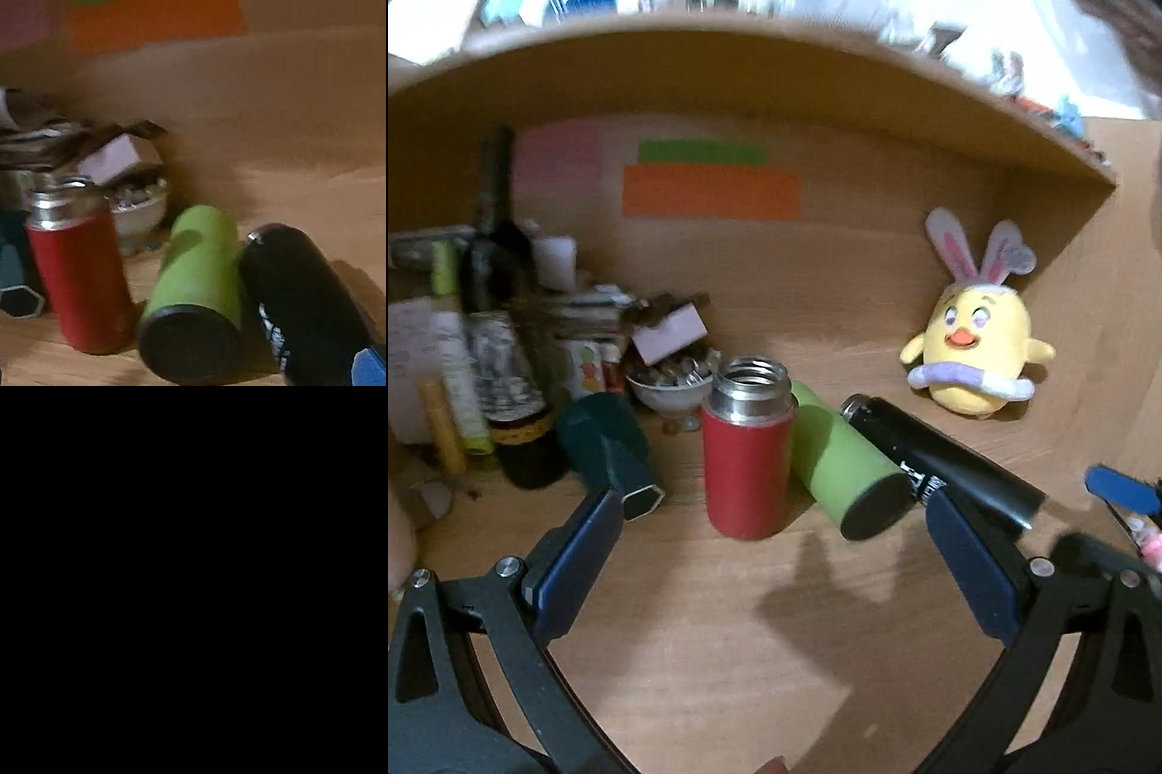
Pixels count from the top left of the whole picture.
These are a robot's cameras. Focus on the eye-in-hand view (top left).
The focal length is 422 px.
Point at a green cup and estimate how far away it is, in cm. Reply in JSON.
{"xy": [196, 297], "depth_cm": 25.0}
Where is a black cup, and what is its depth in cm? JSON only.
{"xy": [309, 338], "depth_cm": 21.3}
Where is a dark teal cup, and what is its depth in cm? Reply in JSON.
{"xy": [12, 270], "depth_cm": 35.4}
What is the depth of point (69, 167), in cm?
45.9
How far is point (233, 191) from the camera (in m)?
0.501
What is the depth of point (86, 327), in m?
0.300
